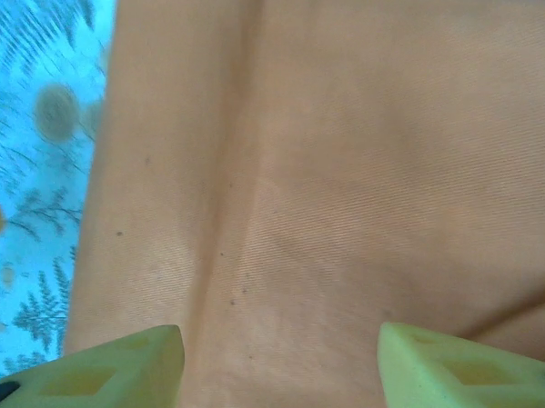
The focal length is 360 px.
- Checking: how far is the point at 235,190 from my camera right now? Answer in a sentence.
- The point at 235,190 lies at roughly 18 centimetres from the camera.
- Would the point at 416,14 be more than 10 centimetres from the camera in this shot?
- Yes.
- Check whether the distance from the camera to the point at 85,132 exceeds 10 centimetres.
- Yes.
